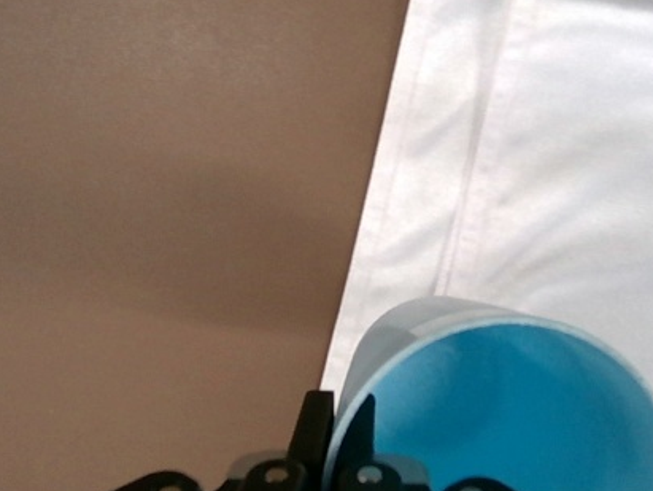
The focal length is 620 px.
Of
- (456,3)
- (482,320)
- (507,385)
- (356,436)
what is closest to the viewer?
(356,436)

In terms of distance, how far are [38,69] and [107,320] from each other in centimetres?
12.2

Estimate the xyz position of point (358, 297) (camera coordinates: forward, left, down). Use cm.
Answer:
(29.7, -1.6, 2.5)

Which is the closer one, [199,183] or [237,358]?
[199,183]

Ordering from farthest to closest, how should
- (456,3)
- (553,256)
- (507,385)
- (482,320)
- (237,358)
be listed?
(237,358)
(553,256)
(456,3)
(507,385)
(482,320)

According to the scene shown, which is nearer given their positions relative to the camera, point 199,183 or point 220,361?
point 199,183

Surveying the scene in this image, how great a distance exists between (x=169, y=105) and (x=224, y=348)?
12.0 cm

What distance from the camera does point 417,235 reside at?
28.7cm

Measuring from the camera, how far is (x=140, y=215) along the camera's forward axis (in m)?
0.30

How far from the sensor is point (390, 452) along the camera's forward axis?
20.5 centimetres

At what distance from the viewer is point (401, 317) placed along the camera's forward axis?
0.702 ft

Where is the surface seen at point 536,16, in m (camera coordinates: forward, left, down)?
(0.254, -0.090, -0.099)

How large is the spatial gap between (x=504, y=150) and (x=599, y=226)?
58 mm

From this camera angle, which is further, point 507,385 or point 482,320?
point 507,385

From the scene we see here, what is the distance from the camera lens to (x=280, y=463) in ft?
0.41

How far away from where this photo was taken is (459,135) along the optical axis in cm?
27.2

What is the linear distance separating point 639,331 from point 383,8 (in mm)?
195

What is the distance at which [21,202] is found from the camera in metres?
0.30

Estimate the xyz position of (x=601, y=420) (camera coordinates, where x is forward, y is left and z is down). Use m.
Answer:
(0.167, -0.076, 0.049)

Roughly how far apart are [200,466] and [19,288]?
127 millimetres

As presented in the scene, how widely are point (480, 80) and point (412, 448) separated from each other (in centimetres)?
15.7

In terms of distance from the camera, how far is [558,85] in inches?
10.29

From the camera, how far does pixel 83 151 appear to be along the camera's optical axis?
0.960 ft
